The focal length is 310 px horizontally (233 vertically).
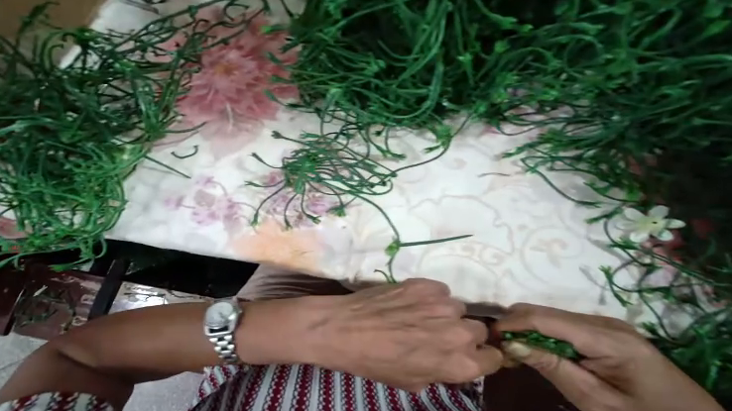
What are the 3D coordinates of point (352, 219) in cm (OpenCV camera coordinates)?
(-1.1, 1.5, 24.6)

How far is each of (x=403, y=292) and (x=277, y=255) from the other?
0.338ft

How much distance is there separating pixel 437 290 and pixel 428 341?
4.1cm

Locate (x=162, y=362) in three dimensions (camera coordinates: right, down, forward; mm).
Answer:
(-128, 133, 167)

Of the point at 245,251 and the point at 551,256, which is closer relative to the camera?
the point at 245,251

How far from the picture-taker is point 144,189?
23.5 cm

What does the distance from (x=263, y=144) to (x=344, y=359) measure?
0.216m

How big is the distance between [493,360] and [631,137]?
0.757 feet

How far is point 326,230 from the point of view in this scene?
242mm

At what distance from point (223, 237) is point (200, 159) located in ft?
0.292

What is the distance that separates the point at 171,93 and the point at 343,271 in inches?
9.07

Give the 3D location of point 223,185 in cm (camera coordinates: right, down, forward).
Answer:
(-11.7, -2.2, 24.4)

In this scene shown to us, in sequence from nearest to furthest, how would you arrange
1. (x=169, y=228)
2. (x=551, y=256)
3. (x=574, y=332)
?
(x=574, y=332) → (x=169, y=228) → (x=551, y=256)

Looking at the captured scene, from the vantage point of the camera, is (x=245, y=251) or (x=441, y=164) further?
(x=441, y=164)

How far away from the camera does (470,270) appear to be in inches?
9.64

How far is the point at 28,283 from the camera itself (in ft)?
1.460

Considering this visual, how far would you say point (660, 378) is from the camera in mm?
174

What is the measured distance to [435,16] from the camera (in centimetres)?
17.3

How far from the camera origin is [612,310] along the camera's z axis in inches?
9.81

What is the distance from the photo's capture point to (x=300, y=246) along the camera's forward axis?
23.7cm

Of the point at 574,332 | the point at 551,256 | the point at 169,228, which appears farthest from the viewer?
the point at 551,256

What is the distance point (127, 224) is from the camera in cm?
22.5

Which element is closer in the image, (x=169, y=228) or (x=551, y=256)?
(x=169, y=228)
